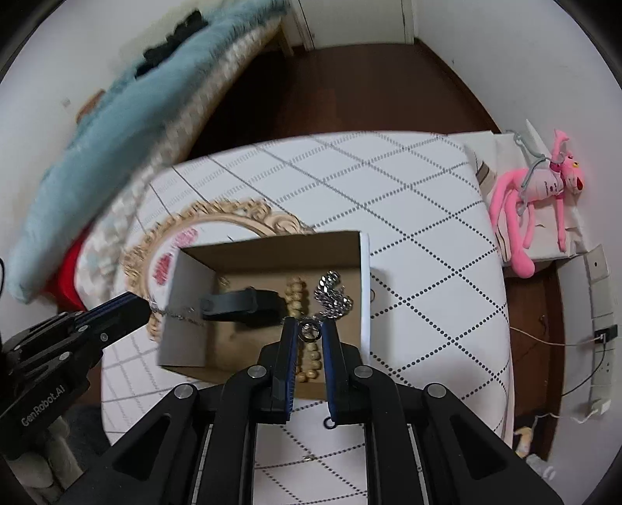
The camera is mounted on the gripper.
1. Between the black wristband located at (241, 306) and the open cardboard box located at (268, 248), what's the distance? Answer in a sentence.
It's about 2.2 in.
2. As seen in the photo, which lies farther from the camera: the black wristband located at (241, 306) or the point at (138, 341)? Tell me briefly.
The point at (138, 341).
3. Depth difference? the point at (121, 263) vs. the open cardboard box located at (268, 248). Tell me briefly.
5.3 in.
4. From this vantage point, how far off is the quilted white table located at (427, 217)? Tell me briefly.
9.3 in, roughly.
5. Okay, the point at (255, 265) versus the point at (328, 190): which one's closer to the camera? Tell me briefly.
the point at (255, 265)
